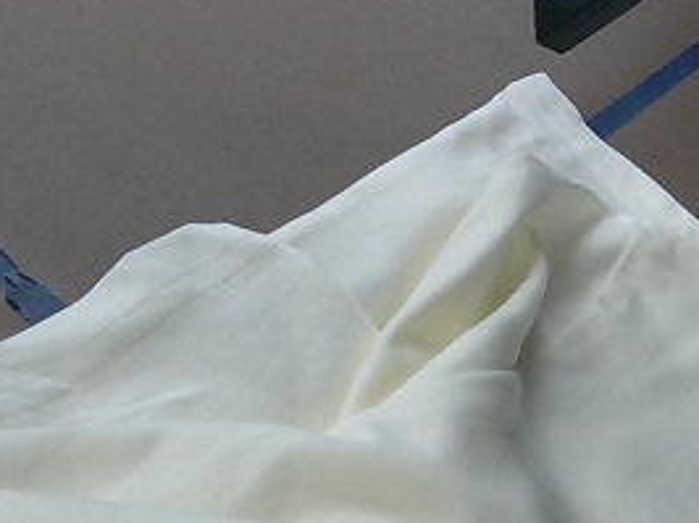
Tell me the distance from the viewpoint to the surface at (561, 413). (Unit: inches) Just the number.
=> 12.9
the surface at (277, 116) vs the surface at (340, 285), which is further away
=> surface at (277, 116)
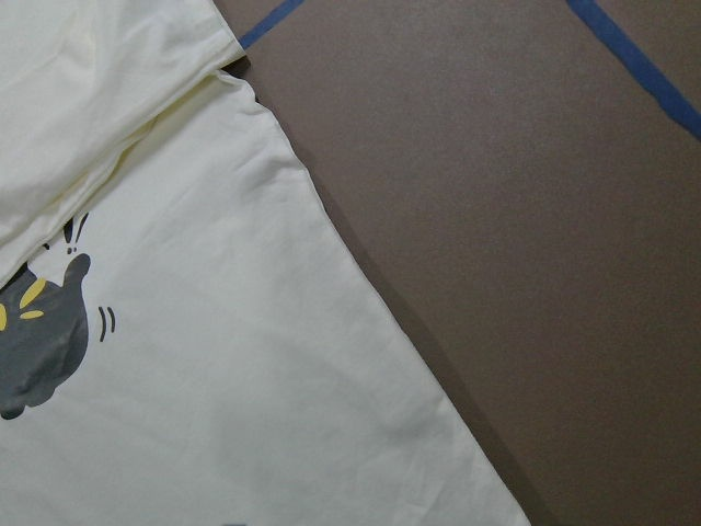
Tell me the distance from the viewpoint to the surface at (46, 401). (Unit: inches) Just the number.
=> 12.7
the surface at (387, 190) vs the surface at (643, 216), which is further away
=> surface at (387, 190)
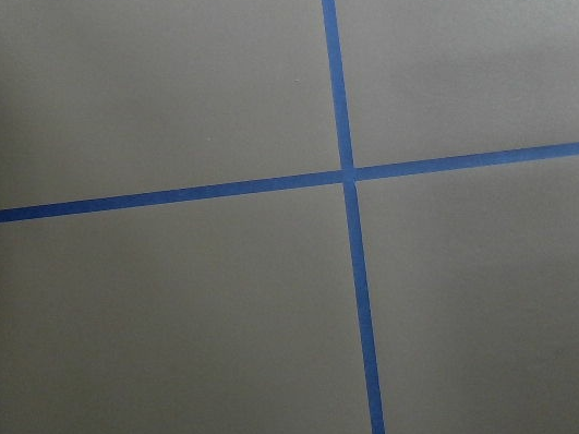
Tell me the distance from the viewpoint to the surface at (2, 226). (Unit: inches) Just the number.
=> 15.6
